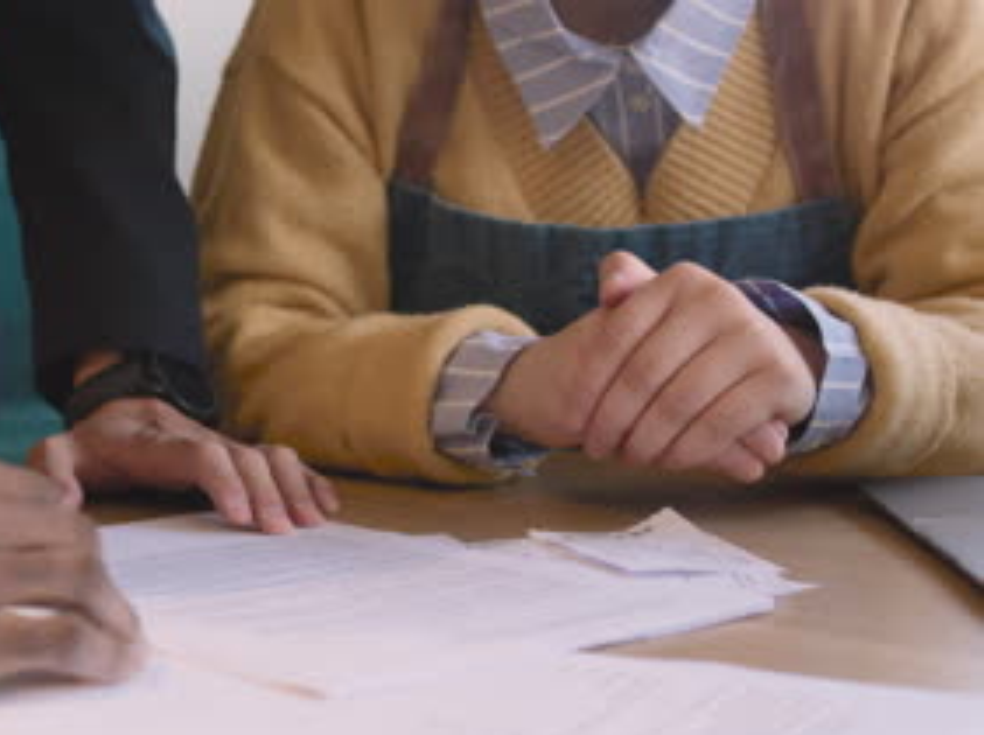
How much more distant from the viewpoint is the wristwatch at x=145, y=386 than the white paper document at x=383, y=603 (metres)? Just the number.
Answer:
0.30
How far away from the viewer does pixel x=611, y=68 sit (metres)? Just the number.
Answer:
1.24
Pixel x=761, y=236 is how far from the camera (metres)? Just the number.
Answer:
1.24
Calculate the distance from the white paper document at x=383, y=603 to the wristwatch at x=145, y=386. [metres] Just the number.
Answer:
0.33
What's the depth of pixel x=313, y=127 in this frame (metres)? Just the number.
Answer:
1.31
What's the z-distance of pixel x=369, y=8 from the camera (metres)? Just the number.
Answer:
1.31
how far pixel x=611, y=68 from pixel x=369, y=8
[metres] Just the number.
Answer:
0.14
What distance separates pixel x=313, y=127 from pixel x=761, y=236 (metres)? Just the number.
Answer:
0.25
